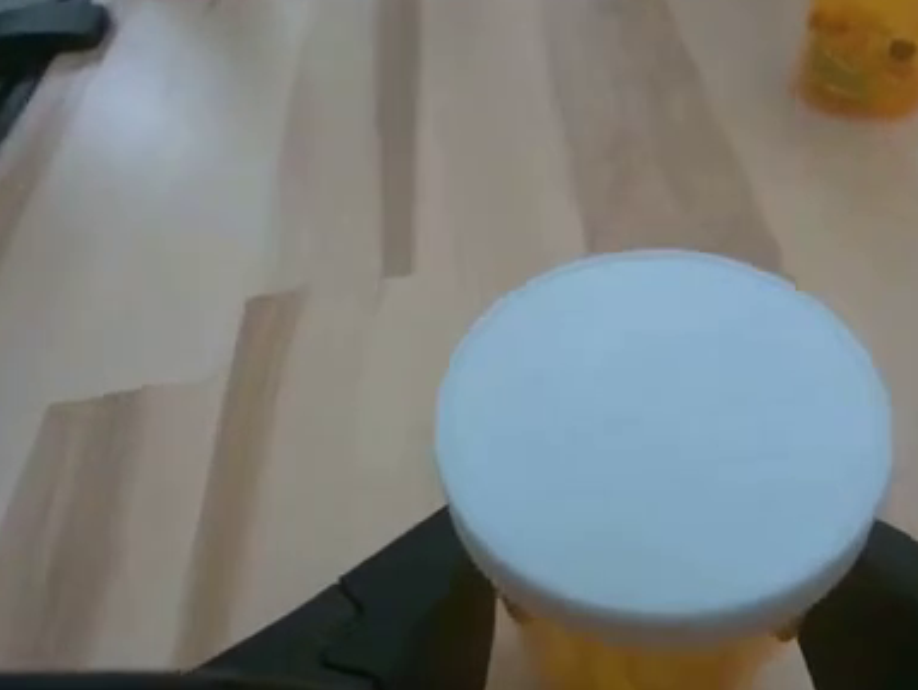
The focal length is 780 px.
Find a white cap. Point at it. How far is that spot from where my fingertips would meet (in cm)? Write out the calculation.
Where the fingertips would meet: at (642, 515), depth ≈ 10.9 cm
White cap: at (664, 405), depth ≈ 7.3 cm
Forward = object depth - fingertip depth = 7.3 - 10.9 = -3.6 cm
Right of the fingertips ≈ -0.1 cm
Down from the fingertips ≈ -1.6 cm
Distance = √(forward² + right² + down²) = √((-3.6)² + (-0.1)² + (-1.6)²) = 3.9 cm
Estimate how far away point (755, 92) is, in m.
0.236
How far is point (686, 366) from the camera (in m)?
0.075
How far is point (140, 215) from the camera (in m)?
0.225
